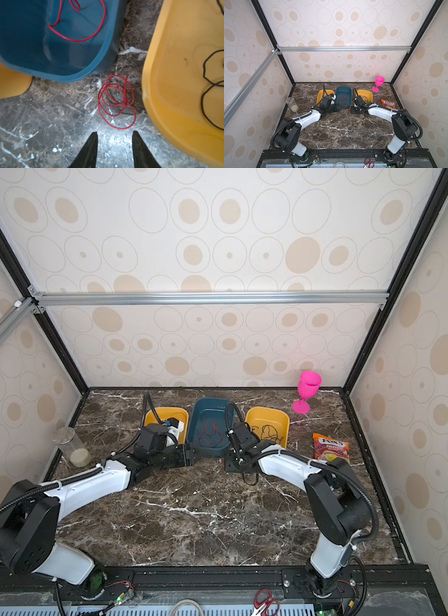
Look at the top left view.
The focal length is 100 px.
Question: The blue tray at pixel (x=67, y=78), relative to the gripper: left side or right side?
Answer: Left.

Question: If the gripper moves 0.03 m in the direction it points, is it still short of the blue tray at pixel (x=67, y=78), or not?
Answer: No.

